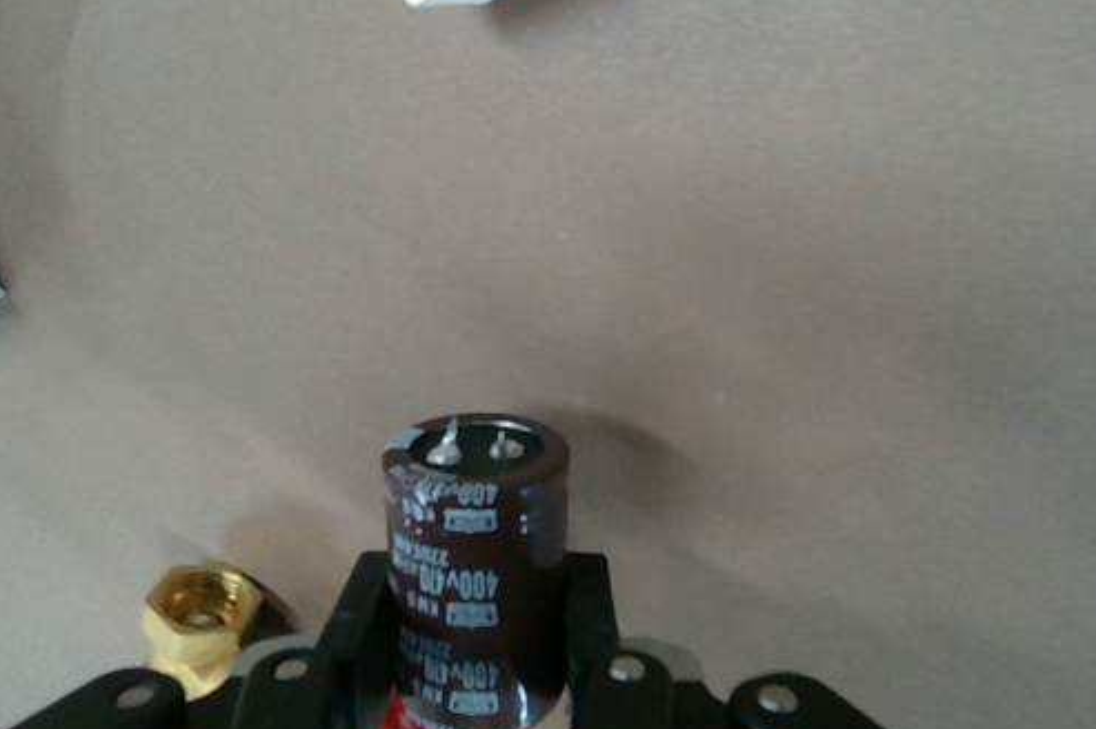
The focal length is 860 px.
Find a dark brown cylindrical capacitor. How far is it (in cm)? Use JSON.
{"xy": [474, 503], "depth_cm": 12.7}
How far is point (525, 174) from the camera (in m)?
0.164
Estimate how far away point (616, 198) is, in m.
0.159
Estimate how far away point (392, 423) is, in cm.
18.8
